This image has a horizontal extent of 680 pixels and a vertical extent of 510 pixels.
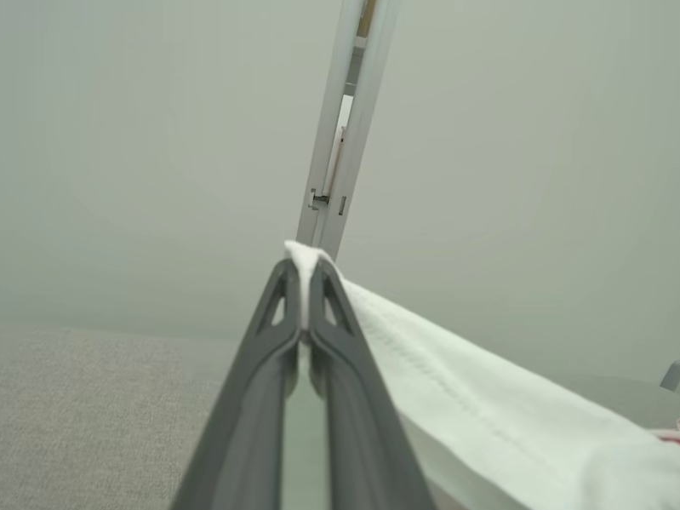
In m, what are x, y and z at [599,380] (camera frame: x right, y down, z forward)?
(0.376, 0.182, 0.644)

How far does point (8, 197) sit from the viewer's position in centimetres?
60.4

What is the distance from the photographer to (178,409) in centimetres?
34.2

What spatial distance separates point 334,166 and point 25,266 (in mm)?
561

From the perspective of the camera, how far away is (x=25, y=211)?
0.619 meters

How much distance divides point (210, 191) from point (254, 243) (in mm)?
121

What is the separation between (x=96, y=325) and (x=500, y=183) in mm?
788

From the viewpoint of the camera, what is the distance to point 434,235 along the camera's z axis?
802mm

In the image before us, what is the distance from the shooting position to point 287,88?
0.654 meters

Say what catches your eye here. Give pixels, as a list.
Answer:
- white sleeve (513,433)

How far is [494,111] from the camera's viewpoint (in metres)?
0.741

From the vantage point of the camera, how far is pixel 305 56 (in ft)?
2.110

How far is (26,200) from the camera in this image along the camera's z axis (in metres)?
0.613

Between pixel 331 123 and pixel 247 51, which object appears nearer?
pixel 247 51

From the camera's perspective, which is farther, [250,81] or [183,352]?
[250,81]

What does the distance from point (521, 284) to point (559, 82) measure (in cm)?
38.6

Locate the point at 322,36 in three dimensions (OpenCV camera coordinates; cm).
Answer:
(-2.8, -34.0, 63.7)

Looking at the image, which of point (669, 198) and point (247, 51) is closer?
point (247, 51)
